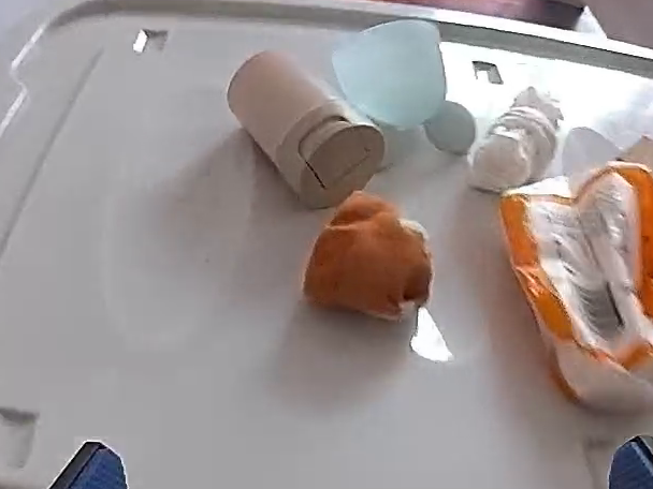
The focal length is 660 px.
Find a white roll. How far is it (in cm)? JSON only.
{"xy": [512, 137], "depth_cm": 32.3}
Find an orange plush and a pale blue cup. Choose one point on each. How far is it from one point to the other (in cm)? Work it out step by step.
Orange plush: pixel (367, 266), depth ≈ 25.4 cm
Pale blue cup: pixel (394, 68), depth ≈ 33.6 cm
Offset in the image plane ≈ 10.6 cm
Depth offset = 33.6 - 25.4 = 8.2 cm
Distance = sqrt(offset in the image plane^2 + depth offset^2) = sqrt(10.6^2 + 8.2^2) = 13.4 cm
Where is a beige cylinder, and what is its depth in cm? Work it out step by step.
Position in the image: (308, 127)
Opposite edges: (265, 155), (339, 98)
Apparent span = sqrt((339 - 265)^2 + (155 - 98)^2) = 93 px
Real span ≈ 4.4 cm
Depth = focal length * real span / apparent span = 660 * 4.4 / 93 = 31.2 cm
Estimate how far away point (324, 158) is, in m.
0.294
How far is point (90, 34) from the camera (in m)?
0.396
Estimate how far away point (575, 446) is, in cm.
24.3
